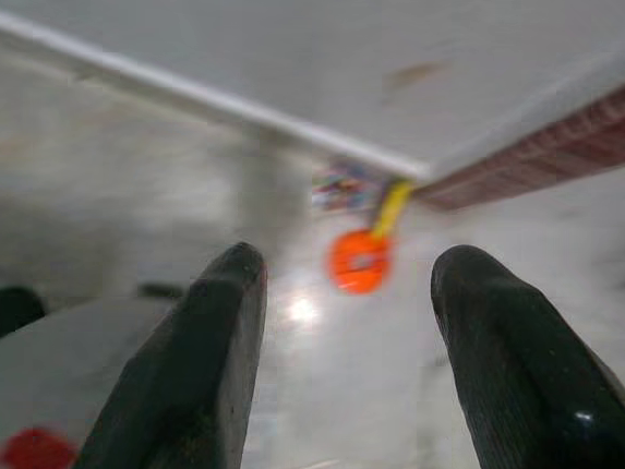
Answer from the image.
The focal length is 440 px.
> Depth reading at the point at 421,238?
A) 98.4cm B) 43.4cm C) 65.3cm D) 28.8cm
C
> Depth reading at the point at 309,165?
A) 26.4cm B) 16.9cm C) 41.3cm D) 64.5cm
D
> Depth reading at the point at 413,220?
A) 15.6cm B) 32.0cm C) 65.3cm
C
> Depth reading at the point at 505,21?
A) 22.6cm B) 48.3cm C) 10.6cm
A
